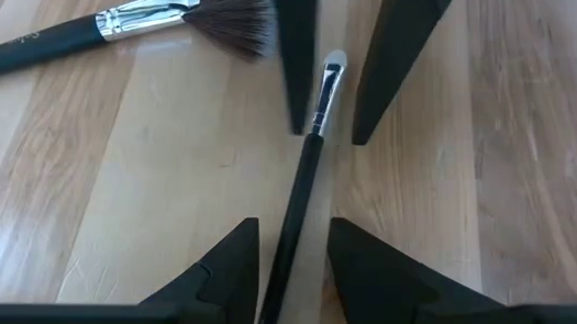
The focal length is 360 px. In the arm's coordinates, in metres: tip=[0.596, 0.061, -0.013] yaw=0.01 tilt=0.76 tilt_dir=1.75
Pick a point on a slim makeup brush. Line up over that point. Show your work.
Slim makeup brush: at (296, 207)
Where the gripper would land: (296, 228)
Gap right in the image ≈ 0.001 m
Gap up in the image ≈ 0.002 m
Image right, in the arm's axes = (cos(yaw), sin(yaw)) = (cos(0.01), sin(0.01)) = (1.000, 0.010)
Image up, in the arm's axes = (-sin(yaw), cos(yaw)) = (-0.010, 1.000)
Move = gap right × image right + gap up × image up = 0.001 × (1.000, 0.010) + 0.002 × (-0.010, 1.000) = (0.001, 0.002) m
New position = tip + move = (0.596, 0.061) + (0.001, 0.002) = (0.597, 0.063) m
Length of the move = √(0.001² + 0.002²) = 0.002 m
Lined up to begin with (within 0.02 m)? 0.002 < 0.02, so yes
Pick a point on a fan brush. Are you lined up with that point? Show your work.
Fan brush: at (118, 24)
Where the gripper would land: (296, 228)
Gap right in the image ≈ -0.060 m
Gap up in the image ≈ 0.071 m
Image right, in the arm's axes = (cos(yaw), sin(yaw)) = (cos(0.01), sin(0.01)) = (1.000, 0.010)
Image up, in the arm's axes = (-sin(yaw), cos(yaw)) = (-0.010, 1.000)
Move = gap right × image right + gap up × image up = -0.060 × (1.000, 0.010) + 0.071 × (-0.010, 1.000) = (-0.061, 0.070) m
New position = tip + move = (0.596, 0.061) + (-0.061, 0.070) = (0.535, 0.131) m
Length of the move = √((-0.061)² + 0.070²) = 0.093 m
Lined up (within 0.02 m)? 0.093 ≥ 0.02, so no
